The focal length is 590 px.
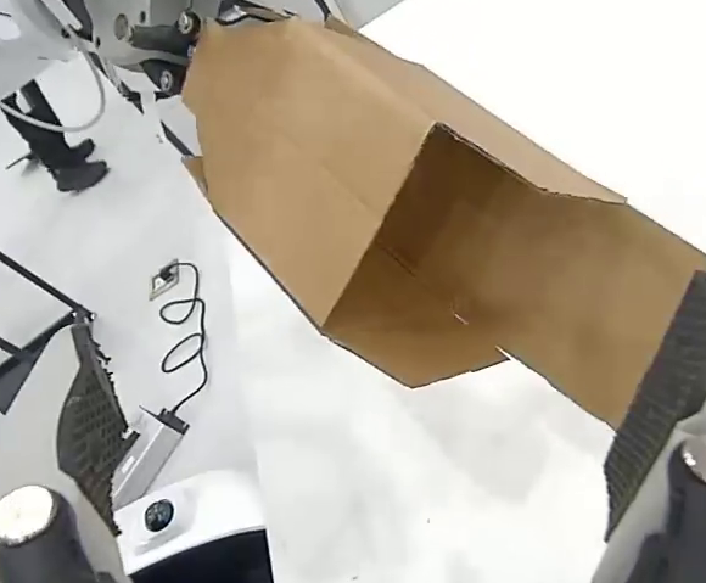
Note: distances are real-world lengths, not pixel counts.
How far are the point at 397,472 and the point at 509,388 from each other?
8.6 centimetres

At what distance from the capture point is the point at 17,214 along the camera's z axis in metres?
2.858

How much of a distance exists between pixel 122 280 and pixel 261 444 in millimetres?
1799

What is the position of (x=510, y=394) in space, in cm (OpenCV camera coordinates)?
(9.4, 6.5, 34.9)

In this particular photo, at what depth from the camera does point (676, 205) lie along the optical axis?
1.192 ft

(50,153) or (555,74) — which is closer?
(555,74)

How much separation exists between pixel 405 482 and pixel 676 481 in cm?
29.6

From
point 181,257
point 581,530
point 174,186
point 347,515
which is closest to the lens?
point 581,530

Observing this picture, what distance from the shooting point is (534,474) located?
1.029 ft

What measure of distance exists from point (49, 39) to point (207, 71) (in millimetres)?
160

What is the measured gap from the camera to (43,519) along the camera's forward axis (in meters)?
0.079

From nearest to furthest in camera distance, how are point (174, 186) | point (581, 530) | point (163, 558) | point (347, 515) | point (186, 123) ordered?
point (581, 530), point (347, 515), point (163, 558), point (186, 123), point (174, 186)

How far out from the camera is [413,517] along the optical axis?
1.105ft

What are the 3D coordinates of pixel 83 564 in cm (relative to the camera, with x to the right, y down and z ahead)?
(-3.4, 3.4, 7.6)

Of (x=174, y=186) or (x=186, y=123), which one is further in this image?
(x=174, y=186)

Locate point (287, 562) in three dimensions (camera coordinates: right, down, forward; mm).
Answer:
(-41, 168, 363)

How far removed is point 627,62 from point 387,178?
0.371m

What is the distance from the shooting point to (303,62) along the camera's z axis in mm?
221

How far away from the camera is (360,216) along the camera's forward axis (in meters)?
0.201

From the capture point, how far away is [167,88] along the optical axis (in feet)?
0.973

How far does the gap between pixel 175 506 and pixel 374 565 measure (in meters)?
0.625

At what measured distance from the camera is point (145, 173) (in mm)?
2470
